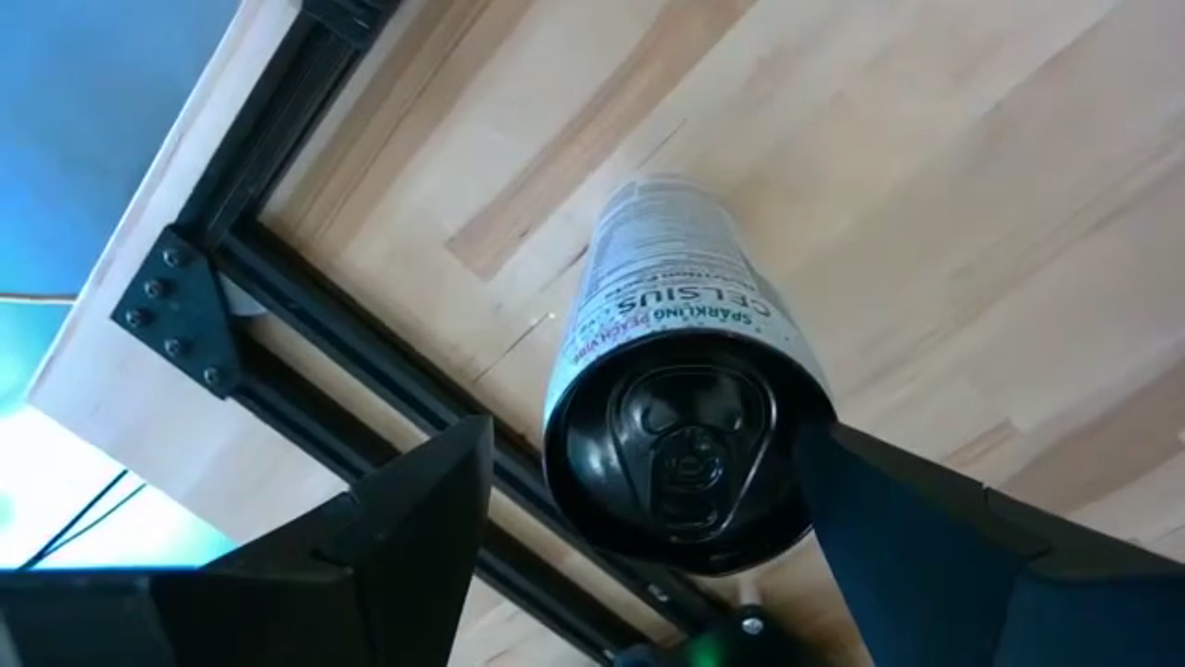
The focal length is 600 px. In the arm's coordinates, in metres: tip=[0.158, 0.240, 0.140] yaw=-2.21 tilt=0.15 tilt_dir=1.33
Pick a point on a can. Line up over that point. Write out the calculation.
Can: at (686, 388)
Going straight down, the gripper lands at: (652, 443)
Offset right in the image ≈ 0.006 m
Offset up in the image ≈ 0.012 m
Image right, in the arm's axes = (cos(yaw), sin(yaw)) = (cos(-2.21), sin(-2.21)) = (-0.597, -0.803)
Image up, in the arm's axes = (-sin(yaw), cos(yaw)) = (0.803, -0.597)
Move = offset right × image right + offset up × image up = 0.006 × (-0.597, -0.803) + 0.012 × (0.803, -0.597) = (0.006, -0.012) m
New position = tip + move = (0.158, 0.240) + (0.006, -0.012) = (0.164, 0.228) m
Length of the move = √(0.006² + (-0.012)²) = 0.013 m
Lined up already (within 0.02 m)? 0.013 < 0.02, so yes
